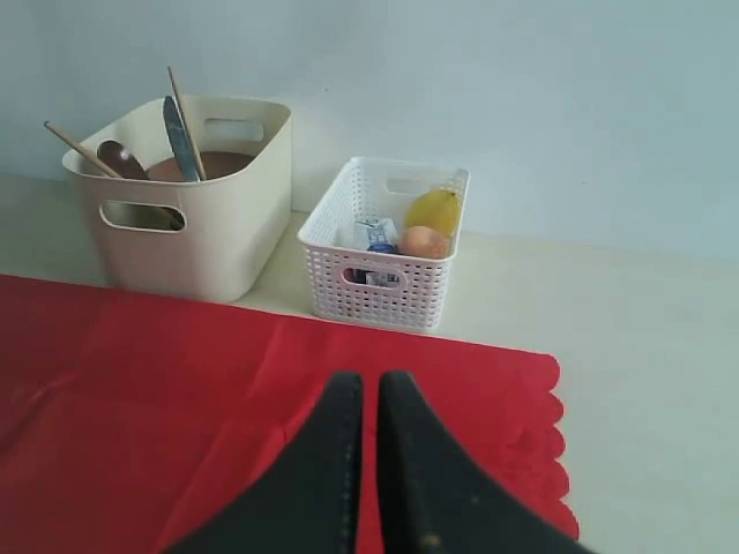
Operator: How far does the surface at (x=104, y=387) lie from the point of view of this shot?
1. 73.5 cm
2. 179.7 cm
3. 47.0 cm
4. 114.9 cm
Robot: 3
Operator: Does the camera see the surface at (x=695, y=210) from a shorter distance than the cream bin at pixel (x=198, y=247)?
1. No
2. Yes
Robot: 1
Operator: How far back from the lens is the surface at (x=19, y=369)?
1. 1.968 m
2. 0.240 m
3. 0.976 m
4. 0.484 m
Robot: 4
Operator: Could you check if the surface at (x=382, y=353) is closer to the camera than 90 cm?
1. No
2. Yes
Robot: 2
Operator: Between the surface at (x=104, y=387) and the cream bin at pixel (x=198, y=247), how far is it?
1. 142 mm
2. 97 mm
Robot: 1
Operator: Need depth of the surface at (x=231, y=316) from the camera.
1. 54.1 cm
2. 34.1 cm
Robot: 1
